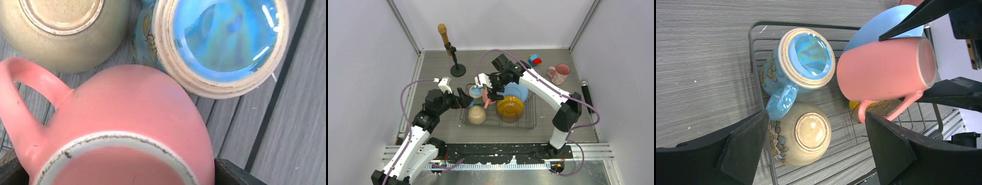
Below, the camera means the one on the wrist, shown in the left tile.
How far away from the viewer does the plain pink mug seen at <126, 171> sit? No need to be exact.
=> 10 centimeters
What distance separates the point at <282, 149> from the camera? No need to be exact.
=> 38 centimeters
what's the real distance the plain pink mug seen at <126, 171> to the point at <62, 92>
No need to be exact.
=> 8 centimeters
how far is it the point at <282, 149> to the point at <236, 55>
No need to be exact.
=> 21 centimeters
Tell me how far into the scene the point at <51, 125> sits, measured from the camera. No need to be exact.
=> 12 centimeters
